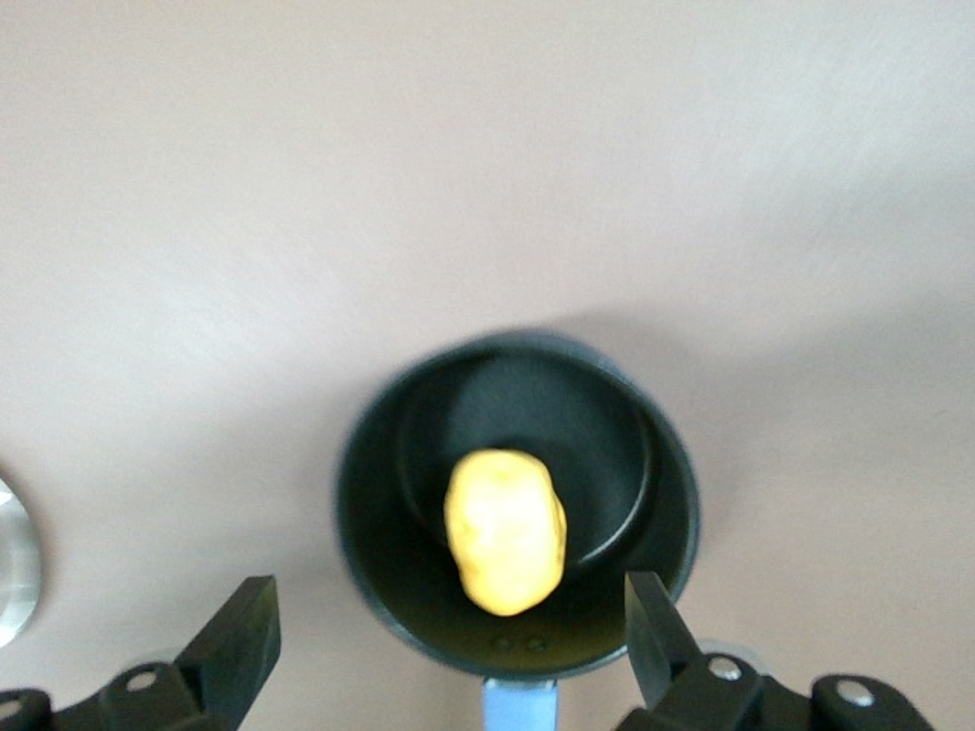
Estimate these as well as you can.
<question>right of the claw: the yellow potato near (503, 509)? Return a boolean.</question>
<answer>True</answer>
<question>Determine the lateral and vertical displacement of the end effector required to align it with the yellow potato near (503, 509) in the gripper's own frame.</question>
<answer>Move 1.8 cm right and 2.7 cm down.</answer>
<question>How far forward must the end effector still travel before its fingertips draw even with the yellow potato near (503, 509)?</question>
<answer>Still 13.1 cm.</answer>
